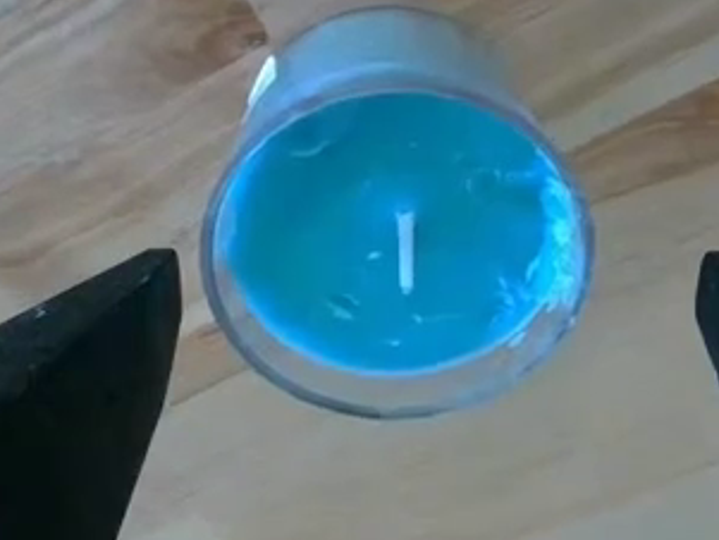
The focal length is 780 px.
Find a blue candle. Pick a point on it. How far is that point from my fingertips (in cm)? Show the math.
Where the fingertips would meet: pixel (436, 292), depth ≈ 11.0 cm
Blue candle: pixel (400, 235), depth ≈ 10.8 cm
Ahead = object depth - fingertip depth = 10.8 - 11.0 = -0.2 cm
Right of the fingertips ≈ -0.5 cm
Down from the fingertips ≈ -0.8 cm
Total distance = √(ahead² + right² + down²) = √((-0.2)² + (-0.5)² + (-0.8)²) = 1.0 cm
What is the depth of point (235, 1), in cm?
12.9
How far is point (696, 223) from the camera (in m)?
0.147
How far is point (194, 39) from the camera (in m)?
0.132
